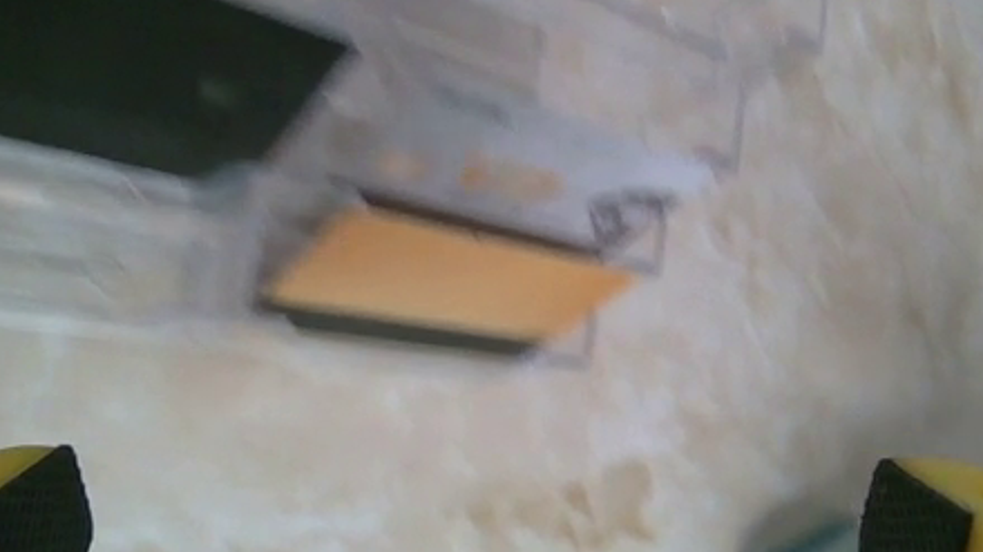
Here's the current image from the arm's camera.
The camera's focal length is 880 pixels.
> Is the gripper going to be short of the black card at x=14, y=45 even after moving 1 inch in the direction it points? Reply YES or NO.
YES
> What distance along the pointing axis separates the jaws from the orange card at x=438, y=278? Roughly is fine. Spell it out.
four inches
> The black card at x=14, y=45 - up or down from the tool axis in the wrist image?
up
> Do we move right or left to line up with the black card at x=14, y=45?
left
